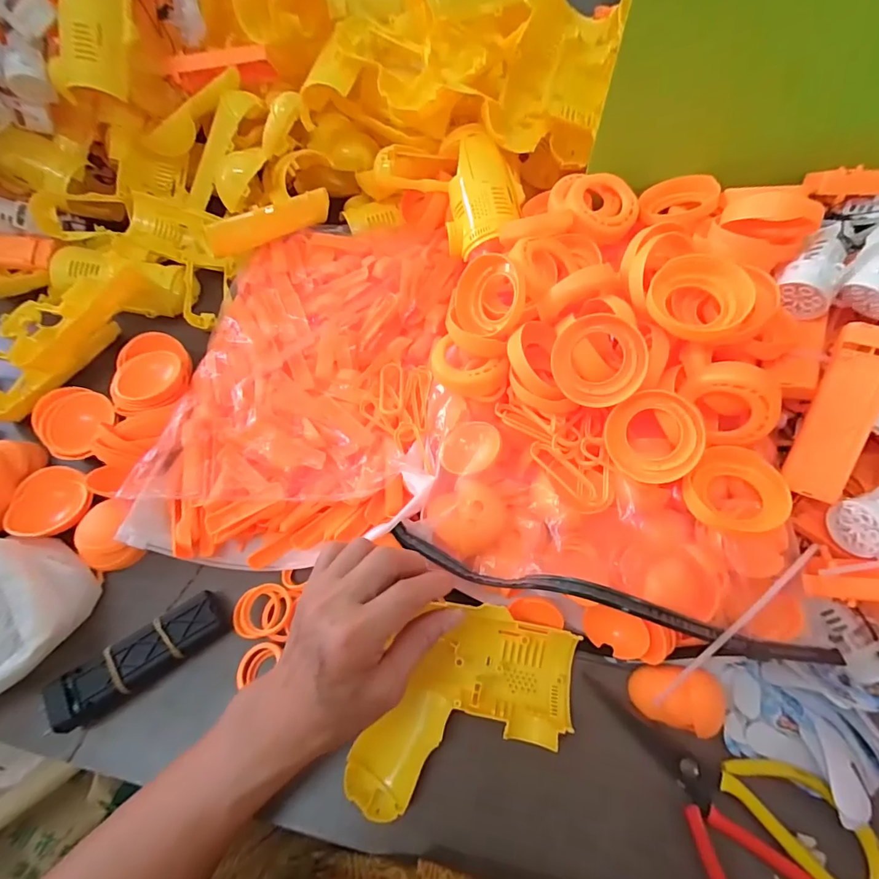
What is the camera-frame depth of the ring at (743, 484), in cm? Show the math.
Edges: (681, 493), (791, 494)
Physical size parallel to the image plane ≈ 6.8 cm
Size in pixels = sqrt((791 - 681)^2 + (494 - 493)^2) = 110 px
Focal length ≈ 470 px
Depth = focal length * physical size / size in pixels = 470 * 6.8 / 110 = 29.1 cm
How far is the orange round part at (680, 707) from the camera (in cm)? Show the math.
Edges: (629, 677), (727, 712)
Physical size parallel to the image plane ≈ 6.4 cm
Size in pixels = sqrt((727 - 629)^2 + (712 - 677)^2) = 104 px
Depth = focal length * physical size / size in pixels = 470 * 6.4 / 104 = 28.9 cm
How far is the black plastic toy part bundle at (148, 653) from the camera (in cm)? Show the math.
Edges: (48, 720), (228, 605)
Physical size parallel to the image plane ≈ 14.5 cm
Size in pixels = sqrt((228 - 48)^2 + (720 - 605)^2) = 214 px
Depth = focal length * physical size / size in pixels = 470 * 14.5 / 214 = 31.8 cm
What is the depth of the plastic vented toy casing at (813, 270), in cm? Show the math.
Edges: (839, 221), (796, 317)
Physical size parallel to the image plane ≈ 7.0 cm
Size in pixels = sqrt((839 - 796)^2 + (317 - 221)^2) = 105 px
Depth = focal length * physical size / size in pixels = 470 * 7.0 / 105 = 31.3 cm
